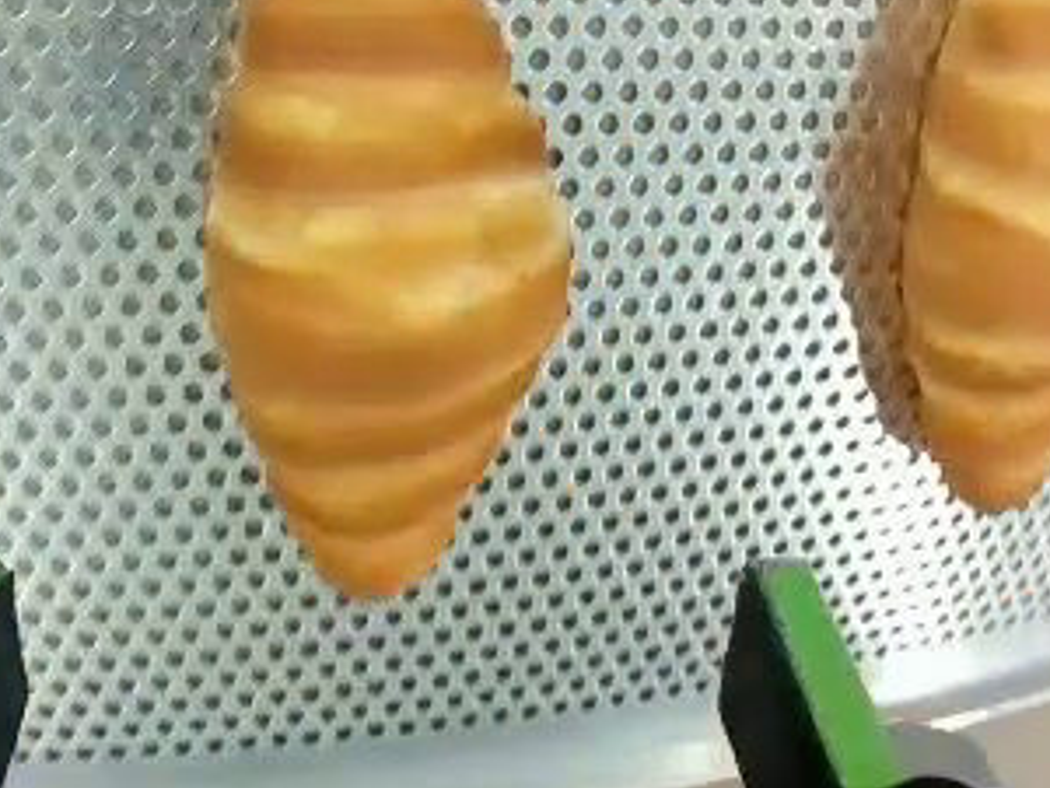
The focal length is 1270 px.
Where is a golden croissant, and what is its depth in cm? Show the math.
Pixel: (390, 257)
Edge pixels: (208, 236), (565, 236)
Span in the image = 565 − 208 = 357 px
True span ≈ 6.4 cm
Depth = focal length × true span / span in the image = 1270 × 6.4 / 357 = 22.8 cm
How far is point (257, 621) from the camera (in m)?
0.287
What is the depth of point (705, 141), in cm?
26.9
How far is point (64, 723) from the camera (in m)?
0.288
